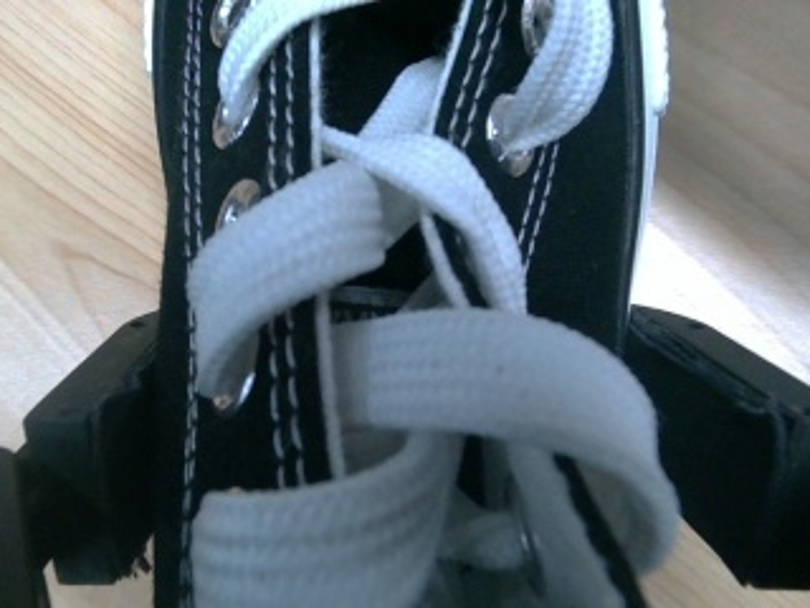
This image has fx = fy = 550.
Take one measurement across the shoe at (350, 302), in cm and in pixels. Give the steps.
Physical span ≈ 6.1 cm
Edge pixels: (164, 304), (627, 301)
Span in pixels = sqrt((627 - 164)^2 + (304 - 301)^2) = 463 px
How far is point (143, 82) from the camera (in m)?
0.141
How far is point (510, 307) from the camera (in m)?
0.065
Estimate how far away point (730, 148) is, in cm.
12.4
